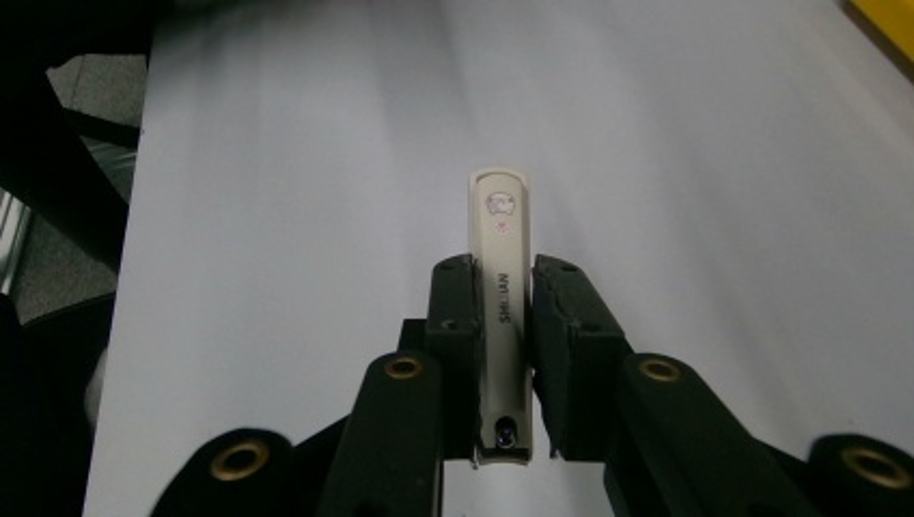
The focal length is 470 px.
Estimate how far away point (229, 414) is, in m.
0.177
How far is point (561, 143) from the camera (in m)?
0.213
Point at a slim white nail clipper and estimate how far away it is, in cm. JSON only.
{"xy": [499, 214], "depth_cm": 10.1}
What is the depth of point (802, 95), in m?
0.207
